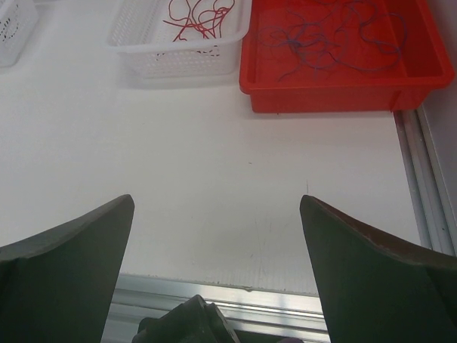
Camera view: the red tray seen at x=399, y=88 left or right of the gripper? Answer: right
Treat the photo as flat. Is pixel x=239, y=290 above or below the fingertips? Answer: below
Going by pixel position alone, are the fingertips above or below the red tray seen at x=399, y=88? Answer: below
